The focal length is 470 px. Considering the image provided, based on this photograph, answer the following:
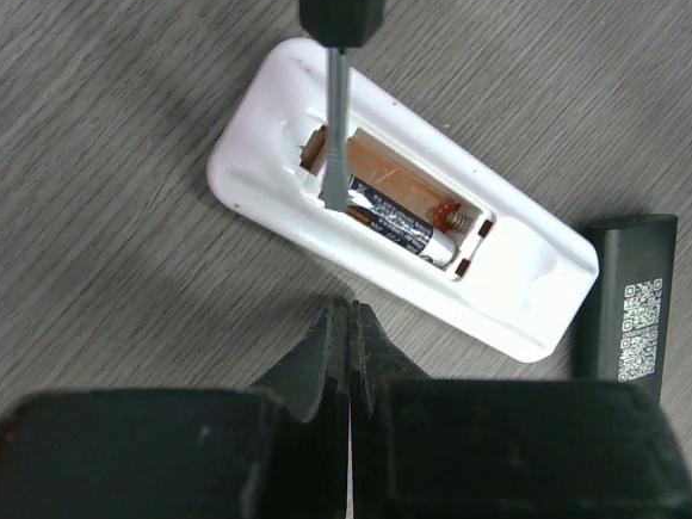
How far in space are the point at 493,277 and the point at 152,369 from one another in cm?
10.6

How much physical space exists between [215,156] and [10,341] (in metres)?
0.075

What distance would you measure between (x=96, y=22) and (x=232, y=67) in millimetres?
34

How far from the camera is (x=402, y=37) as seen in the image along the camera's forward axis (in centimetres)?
14.0

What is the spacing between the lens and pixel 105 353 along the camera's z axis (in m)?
0.135

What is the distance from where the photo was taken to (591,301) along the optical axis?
0.566 ft

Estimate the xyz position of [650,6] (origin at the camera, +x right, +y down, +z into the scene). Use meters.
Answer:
(0.110, -0.091, 0.163)

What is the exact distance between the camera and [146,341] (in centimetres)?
13.7

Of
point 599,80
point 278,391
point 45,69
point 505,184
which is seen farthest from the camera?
point 599,80

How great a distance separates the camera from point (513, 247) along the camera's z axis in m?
0.143

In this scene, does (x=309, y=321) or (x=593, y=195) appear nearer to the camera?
(x=309, y=321)

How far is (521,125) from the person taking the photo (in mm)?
158

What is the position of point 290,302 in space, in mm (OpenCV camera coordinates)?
(-17, 13, 148)

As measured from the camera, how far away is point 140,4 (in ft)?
0.388

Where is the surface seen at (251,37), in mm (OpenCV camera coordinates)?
(-26, -61, 128)

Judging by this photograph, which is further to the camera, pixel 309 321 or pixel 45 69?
pixel 309 321

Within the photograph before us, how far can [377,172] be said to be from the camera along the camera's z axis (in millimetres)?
134

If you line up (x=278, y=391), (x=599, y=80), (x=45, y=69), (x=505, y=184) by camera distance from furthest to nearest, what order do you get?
1. (x=599, y=80)
2. (x=505, y=184)
3. (x=45, y=69)
4. (x=278, y=391)

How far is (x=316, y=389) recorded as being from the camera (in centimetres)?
7.9

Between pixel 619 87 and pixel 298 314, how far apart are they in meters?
0.142

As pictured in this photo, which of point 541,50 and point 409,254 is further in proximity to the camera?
point 541,50

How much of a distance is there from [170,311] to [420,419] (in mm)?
118
